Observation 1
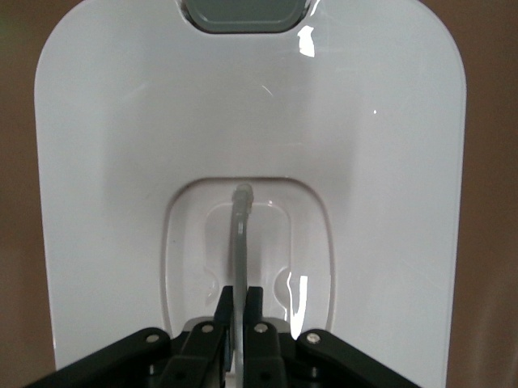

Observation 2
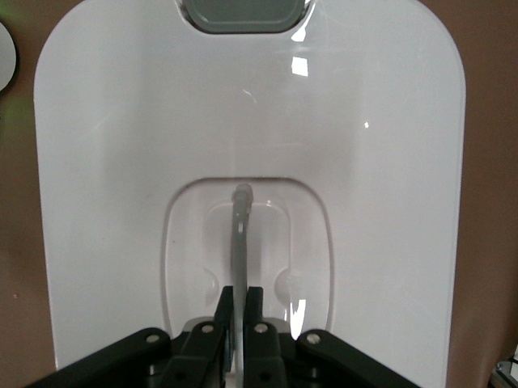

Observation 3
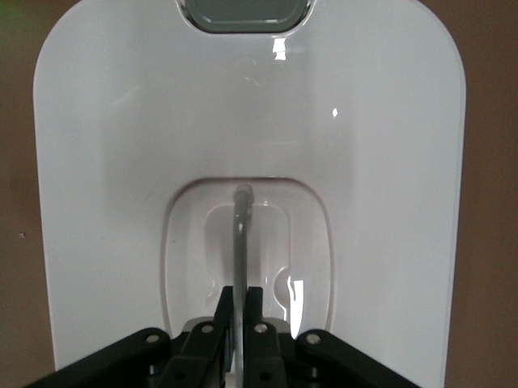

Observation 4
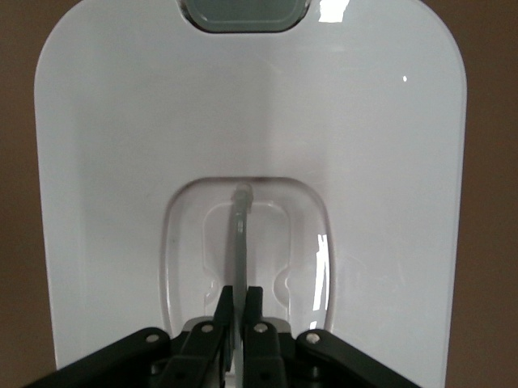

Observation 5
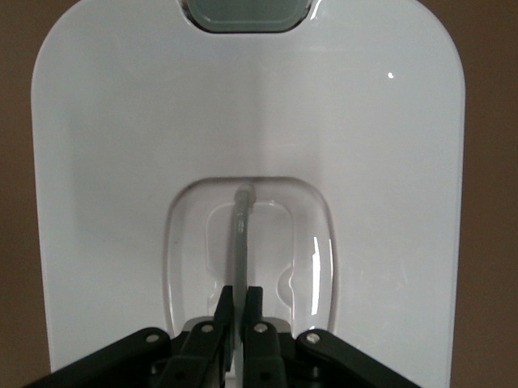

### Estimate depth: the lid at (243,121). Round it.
16cm

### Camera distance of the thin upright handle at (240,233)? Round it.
16cm

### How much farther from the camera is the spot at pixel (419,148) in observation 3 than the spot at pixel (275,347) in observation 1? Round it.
6cm

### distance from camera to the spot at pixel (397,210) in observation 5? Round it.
17cm

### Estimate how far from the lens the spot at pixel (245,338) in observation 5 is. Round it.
12cm

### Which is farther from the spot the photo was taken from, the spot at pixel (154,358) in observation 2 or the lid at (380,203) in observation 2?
the lid at (380,203) in observation 2

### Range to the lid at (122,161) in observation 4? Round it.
17cm

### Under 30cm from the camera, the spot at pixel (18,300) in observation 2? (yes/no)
no

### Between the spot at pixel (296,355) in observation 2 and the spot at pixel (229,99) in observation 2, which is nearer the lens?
the spot at pixel (296,355) in observation 2

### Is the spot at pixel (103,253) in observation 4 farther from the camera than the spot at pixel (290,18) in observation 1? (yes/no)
yes

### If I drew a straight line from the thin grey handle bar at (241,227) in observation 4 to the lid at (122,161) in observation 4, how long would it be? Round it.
8cm

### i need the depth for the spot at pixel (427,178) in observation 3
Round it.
16cm

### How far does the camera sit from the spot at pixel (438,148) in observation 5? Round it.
17cm

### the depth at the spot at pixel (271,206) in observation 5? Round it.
17cm

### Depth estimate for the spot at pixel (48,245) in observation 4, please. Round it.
18cm

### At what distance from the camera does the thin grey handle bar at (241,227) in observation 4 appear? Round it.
17cm

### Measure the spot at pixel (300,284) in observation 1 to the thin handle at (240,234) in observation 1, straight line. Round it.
5cm

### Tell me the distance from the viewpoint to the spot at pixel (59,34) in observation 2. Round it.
16cm

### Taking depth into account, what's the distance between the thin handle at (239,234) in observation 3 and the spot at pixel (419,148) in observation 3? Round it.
10cm

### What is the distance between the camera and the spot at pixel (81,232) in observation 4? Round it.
18cm

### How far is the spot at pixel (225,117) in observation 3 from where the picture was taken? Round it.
16cm

